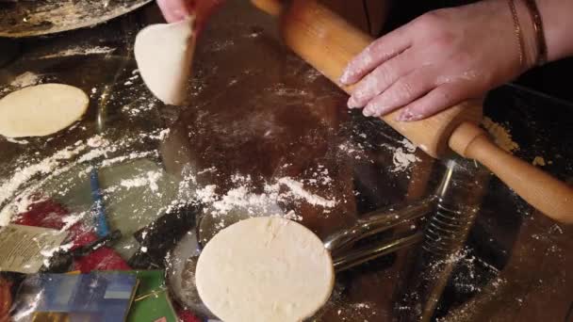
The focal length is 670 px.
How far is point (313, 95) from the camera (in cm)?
70.0
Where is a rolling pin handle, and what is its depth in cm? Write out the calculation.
Position in the image: (515, 173)
Opposite edges: (454, 130), (572, 212)
Span in the image = √((572 − 454)² + (212 − 130)²) = 144 px
Real span ≈ 10.5 cm
Depth = focal length × real span ÷ span in the image = 670 × 10.5 ÷ 144 = 48.9 cm
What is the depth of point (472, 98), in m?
0.55
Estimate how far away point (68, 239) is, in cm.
58.4
